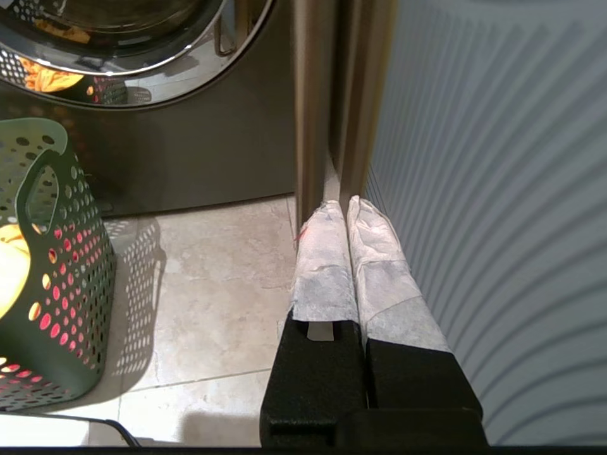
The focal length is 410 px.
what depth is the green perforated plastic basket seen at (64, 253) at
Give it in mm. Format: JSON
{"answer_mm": 575}
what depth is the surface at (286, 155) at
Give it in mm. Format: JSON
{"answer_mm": 848}
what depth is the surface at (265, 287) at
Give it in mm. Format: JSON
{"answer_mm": 820}
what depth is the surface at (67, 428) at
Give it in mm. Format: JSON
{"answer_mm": 644}
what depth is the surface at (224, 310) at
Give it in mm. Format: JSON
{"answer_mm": 789}
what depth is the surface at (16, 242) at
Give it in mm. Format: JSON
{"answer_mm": 676}
